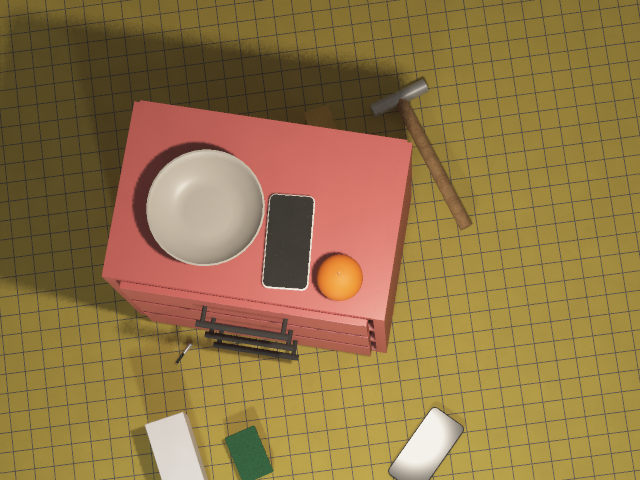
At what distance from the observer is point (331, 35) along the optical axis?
11.080 feet

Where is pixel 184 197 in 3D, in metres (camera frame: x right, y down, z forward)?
(-0.217, -0.068, 2.880)

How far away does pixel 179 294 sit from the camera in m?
2.877

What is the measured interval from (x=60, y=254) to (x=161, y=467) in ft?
1.484

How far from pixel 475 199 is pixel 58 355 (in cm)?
81.5

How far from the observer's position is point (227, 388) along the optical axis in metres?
3.267

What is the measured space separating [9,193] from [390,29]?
774 mm

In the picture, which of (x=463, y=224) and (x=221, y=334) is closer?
(x=221, y=334)

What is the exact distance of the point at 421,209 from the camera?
3.310m

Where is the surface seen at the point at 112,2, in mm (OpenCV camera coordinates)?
(-393, -449, 3408)

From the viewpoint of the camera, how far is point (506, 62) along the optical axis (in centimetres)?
335.3

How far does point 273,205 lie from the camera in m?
2.867

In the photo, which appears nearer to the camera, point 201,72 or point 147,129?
point 147,129

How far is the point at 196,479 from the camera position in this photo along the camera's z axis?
316.1cm

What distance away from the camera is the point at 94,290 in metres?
3.311

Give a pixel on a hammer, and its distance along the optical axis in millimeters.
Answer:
(423, 145), 3305 millimeters

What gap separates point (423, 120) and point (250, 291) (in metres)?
0.649
